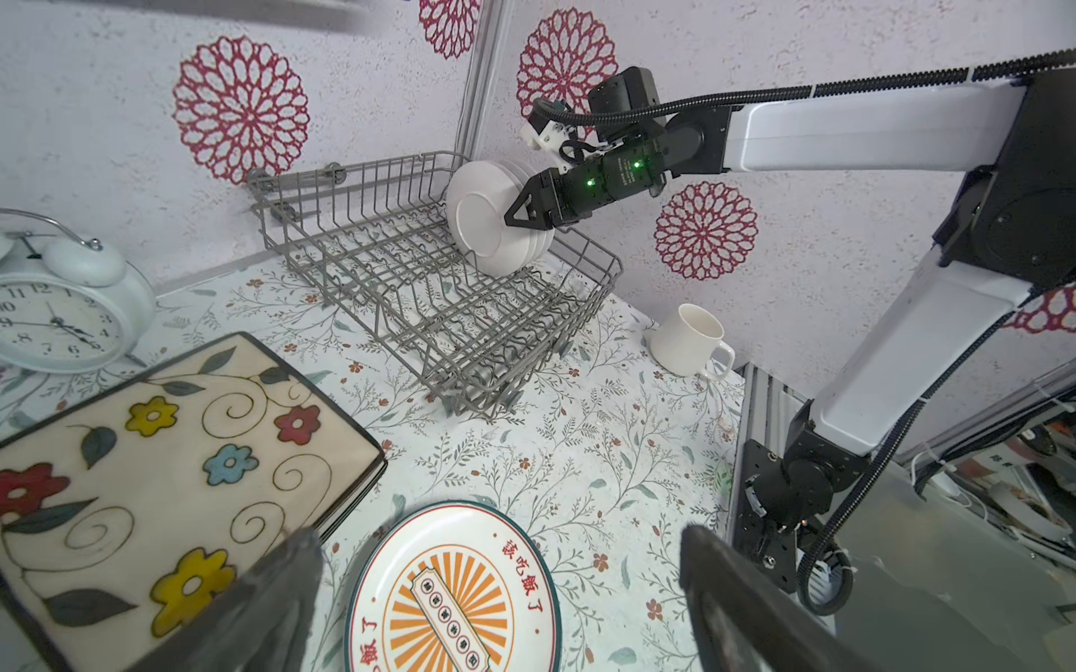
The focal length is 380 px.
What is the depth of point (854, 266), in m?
0.608
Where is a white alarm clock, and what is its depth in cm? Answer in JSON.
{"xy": [76, 297], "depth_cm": 33.4}
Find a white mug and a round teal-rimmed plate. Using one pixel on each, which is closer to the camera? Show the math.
White mug: pixel (689, 334), depth ≈ 61.1 cm
Round teal-rimmed plate: pixel (454, 600), depth ≈ 33.0 cm
Comparison: 33.0 < 61.1
Closer to the camera: round teal-rimmed plate
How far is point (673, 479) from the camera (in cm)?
49.8
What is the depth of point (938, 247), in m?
0.326
